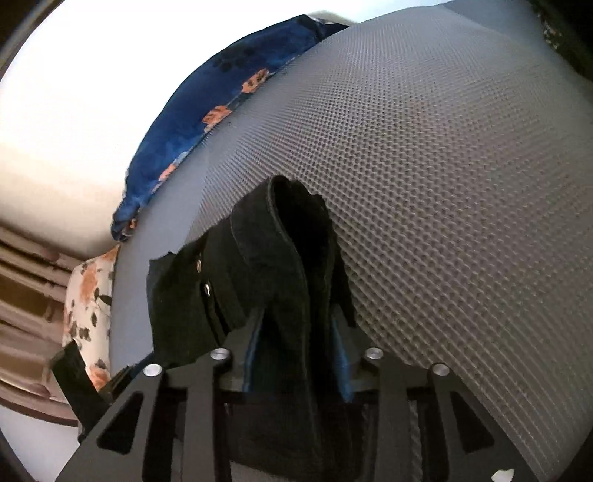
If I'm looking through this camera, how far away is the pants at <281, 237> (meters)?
Around 0.12 m.
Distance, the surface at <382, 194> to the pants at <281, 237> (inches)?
Around 3 in.
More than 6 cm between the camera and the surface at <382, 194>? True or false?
True.
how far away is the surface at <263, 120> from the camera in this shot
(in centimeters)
Around 29 cm.
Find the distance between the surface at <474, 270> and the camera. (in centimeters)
Around 10 cm.
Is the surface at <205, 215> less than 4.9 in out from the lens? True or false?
False.
